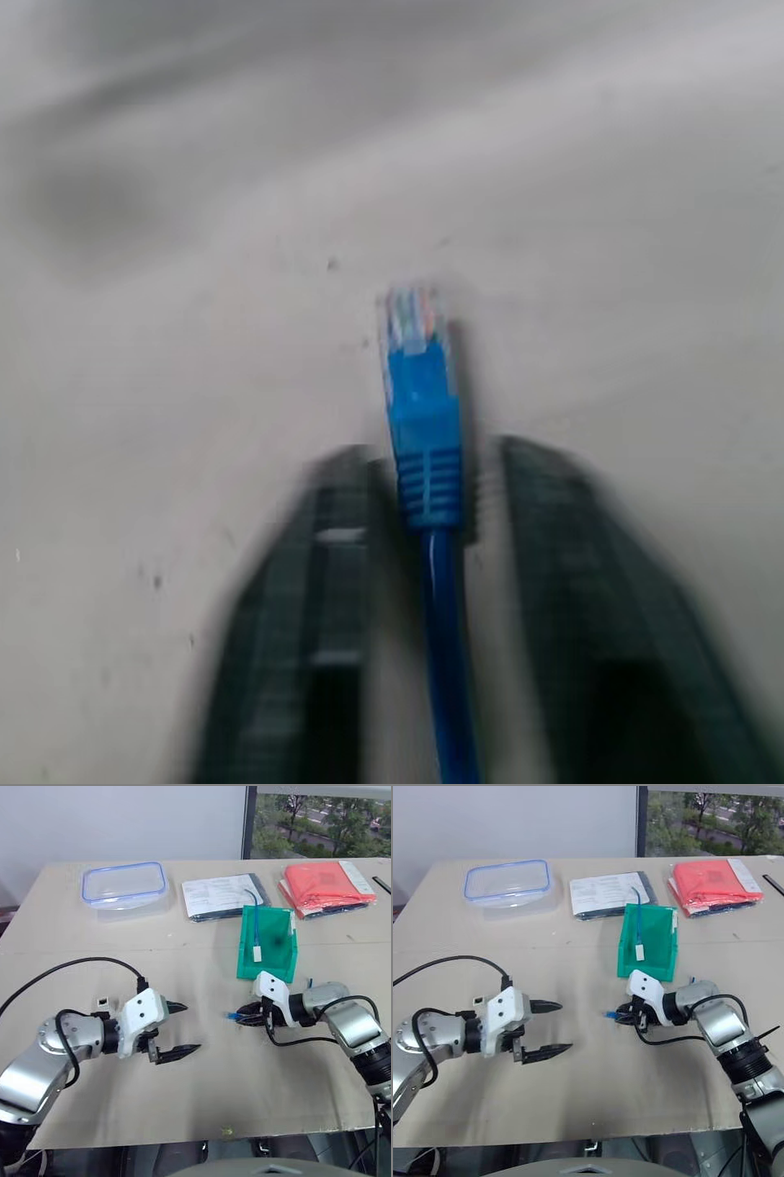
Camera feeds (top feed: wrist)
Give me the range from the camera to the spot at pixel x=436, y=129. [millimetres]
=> approx. 135 mm
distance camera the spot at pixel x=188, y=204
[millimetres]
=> approx. 133 mm
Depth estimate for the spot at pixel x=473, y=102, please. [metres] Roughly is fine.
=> approx. 0.14 m
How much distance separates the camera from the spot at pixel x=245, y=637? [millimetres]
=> approx. 68 mm
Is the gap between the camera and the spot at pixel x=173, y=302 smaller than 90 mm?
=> no
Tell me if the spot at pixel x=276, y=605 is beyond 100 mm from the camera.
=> no
